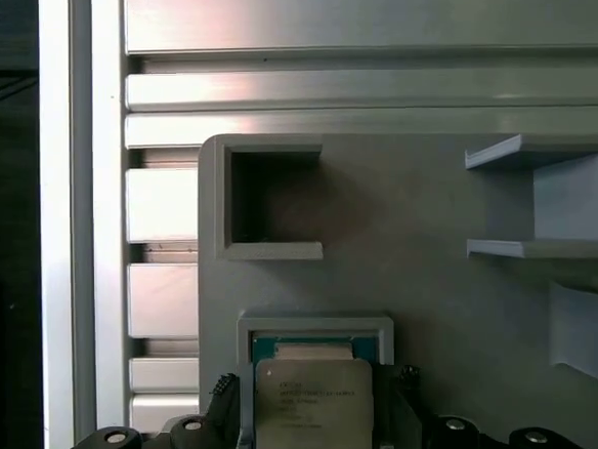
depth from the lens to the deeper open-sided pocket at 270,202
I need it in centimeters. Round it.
Seen from the camera, the deeper open-sided pocket at 270,202 lies at a depth of 16 centimeters.

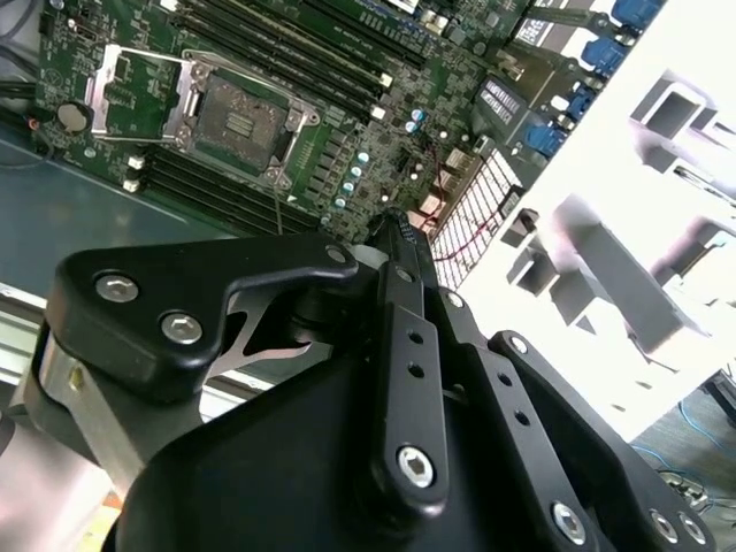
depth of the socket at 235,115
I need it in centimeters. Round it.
Seen from the camera, the socket at 235,115 lies at a depth of 33 centimeters.

